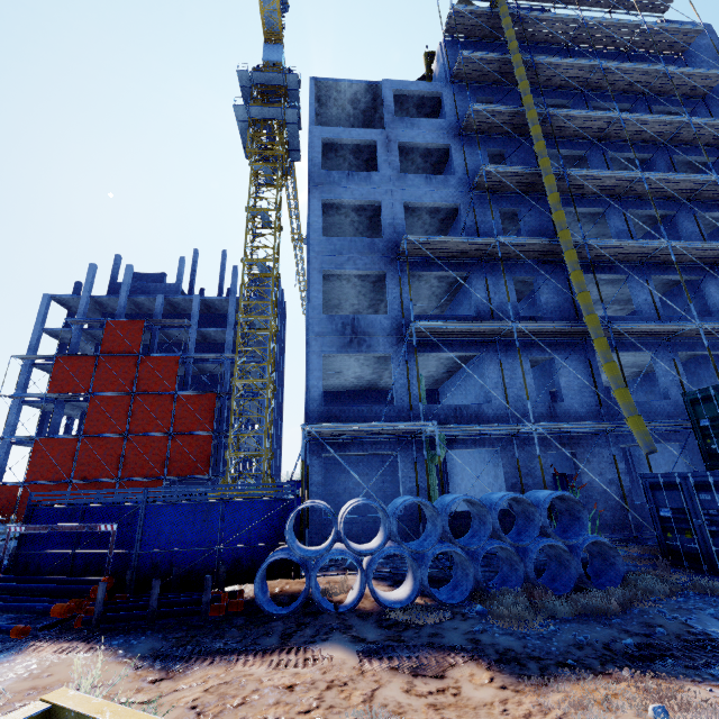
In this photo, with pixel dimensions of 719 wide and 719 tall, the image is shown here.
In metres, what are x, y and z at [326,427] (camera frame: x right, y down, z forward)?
(-1.04, 2.13, 11.27)

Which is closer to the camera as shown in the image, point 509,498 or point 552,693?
point 552,693

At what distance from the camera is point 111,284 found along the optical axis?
4503cm

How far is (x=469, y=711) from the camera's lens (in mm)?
4562

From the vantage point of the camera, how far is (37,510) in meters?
10.3

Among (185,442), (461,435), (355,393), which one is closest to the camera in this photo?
(461,435)

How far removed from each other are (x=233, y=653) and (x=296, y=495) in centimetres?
382

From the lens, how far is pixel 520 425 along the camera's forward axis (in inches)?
502

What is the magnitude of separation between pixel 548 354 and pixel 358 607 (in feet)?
41.6

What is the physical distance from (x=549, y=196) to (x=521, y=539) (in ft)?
46.2

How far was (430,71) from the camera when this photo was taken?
22.8m

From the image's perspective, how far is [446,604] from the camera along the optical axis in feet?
26.2

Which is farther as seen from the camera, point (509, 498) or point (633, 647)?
point (509, 498)

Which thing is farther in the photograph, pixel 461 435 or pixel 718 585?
pixel 461 435

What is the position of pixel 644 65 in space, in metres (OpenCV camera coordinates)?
(16.07, -16.57, 20.28)

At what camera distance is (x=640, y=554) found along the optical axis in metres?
10.9

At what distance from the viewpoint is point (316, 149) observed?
60.4ft

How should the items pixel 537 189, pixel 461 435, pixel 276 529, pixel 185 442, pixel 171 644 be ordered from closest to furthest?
pixel 171 644 → pixel 276 529 → pixel 461 435 → pixel 537 189 → pixel 185 442

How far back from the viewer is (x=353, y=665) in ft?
18.5

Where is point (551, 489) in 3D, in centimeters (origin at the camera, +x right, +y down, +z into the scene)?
(736, 498, 1380)

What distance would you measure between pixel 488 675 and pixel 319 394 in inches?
398

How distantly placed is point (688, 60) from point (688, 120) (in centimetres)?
959

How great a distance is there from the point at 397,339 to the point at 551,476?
8061mm
